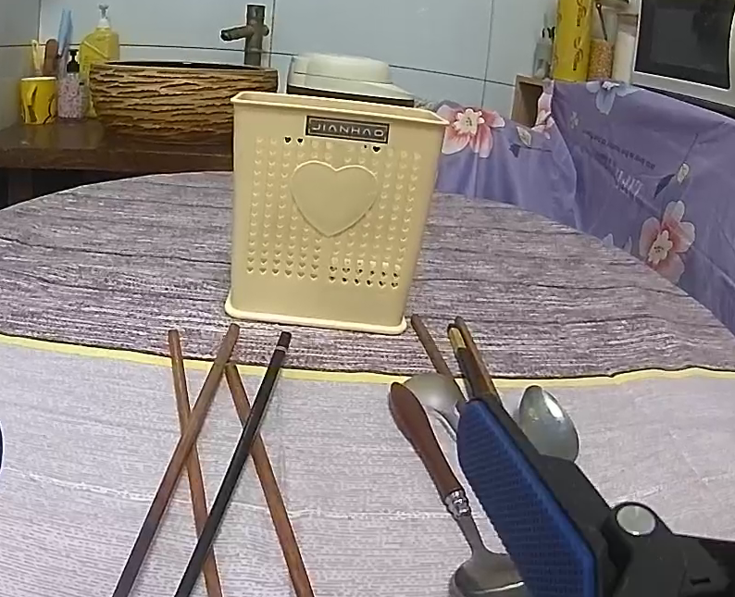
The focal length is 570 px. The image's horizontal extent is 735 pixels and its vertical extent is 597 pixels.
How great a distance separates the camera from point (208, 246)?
516 mm

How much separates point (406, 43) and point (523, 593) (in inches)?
55.54

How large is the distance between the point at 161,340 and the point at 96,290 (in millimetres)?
91

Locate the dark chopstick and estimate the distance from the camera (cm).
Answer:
[219, 500], 23.6 cm

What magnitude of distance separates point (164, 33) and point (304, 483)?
1.280 metres

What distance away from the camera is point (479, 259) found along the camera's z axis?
0.590 metres

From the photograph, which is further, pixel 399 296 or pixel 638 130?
pixel 638 130

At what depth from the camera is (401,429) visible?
31.3cm

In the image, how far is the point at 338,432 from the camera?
30.4cm

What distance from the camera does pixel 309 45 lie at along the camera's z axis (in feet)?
4.333

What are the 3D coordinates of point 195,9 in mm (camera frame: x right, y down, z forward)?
(-393, -704, 1207)

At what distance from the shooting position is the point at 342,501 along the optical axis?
0.256 m

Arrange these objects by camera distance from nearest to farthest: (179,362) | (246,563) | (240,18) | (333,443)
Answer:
1. (246,563)
2. (333,443)
3. (179,362)
4. (240,18)

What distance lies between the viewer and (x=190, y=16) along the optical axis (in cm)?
121.0

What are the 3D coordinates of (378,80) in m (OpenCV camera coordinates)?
(0.029, -0.373, 0.938)

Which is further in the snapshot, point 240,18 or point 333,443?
point 240,18

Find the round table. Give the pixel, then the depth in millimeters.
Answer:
(43, 453), 235 millimeters

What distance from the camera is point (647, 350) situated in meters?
0.440

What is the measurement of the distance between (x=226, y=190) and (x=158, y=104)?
34.0cm
